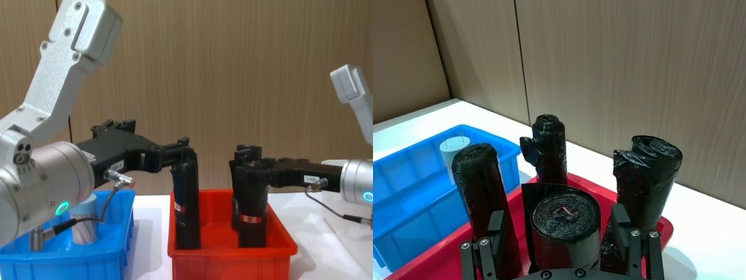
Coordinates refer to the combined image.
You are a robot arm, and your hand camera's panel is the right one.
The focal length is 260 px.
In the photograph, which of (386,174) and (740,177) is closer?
(740,177)

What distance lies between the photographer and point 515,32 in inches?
22.12

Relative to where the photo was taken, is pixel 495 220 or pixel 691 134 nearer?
pixel 495 220

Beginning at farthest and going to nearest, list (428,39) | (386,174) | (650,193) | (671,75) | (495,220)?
(428,39), (386,174), (671,75), (650,193), (495,220)

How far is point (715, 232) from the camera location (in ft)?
1.143

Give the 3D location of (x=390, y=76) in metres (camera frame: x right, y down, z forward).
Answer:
(-0.495, -0.187, 0.737)

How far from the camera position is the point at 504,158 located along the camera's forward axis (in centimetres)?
40.7

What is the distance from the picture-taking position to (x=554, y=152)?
0.296 meters

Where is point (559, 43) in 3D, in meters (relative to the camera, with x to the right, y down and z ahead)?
(0.000, -0.185, 0.491)

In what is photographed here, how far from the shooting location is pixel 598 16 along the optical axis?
0.415 m

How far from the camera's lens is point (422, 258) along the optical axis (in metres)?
0.249

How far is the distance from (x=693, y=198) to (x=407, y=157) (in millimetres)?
478

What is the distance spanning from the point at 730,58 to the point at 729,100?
54 mm

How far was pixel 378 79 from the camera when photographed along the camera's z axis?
717 millimetres

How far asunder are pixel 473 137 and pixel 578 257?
0.392 m

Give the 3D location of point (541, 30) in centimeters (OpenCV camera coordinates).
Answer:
(-3.6, -21.7, 50.9)

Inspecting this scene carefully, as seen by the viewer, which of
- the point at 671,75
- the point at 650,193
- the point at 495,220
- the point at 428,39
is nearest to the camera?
the point at 495,220

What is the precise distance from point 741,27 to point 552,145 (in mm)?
256

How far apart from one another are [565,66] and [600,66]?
3.18 inches

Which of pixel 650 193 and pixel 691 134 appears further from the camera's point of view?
pixel 691 134

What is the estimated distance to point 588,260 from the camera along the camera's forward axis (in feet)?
0.536

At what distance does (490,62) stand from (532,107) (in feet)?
0.588

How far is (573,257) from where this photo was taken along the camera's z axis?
0.157 meters
